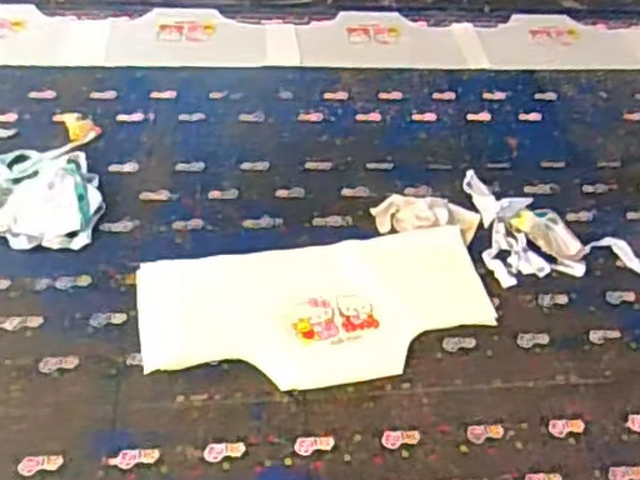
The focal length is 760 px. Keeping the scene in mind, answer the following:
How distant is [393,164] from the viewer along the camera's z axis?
3.113 feet

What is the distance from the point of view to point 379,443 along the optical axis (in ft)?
2.171

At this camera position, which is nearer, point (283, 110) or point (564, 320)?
point (564, 320)

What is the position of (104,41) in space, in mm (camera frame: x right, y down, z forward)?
(-311, -287, 1122)

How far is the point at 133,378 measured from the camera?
69.6 centimetres

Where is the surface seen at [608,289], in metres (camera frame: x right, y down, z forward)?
(0.310, 0.053, 0.809)

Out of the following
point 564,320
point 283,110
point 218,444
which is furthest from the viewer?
point 283,110

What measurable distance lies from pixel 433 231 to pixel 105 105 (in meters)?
0.469

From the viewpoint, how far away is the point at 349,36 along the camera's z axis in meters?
1.179

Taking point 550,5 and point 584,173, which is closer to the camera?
point 584,173

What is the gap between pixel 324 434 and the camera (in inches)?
26.22

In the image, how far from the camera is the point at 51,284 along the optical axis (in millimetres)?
776

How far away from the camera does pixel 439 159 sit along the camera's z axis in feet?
3.149

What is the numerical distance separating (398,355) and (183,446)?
0.690ft

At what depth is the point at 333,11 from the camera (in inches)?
48.75

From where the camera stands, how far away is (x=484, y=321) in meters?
0.768

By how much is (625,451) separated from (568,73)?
2.180 feet

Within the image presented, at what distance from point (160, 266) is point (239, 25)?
540mm

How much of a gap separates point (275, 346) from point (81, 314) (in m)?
0.191

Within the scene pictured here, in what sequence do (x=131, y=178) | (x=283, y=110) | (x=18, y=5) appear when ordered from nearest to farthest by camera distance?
(x=131, y=178) → (x=283, y=110) → (x=18, y=5)

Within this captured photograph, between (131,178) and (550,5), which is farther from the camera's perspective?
(550,5)

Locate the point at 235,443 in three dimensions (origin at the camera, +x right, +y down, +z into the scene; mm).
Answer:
(-72, 174, 658)

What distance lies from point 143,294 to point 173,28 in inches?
21.81
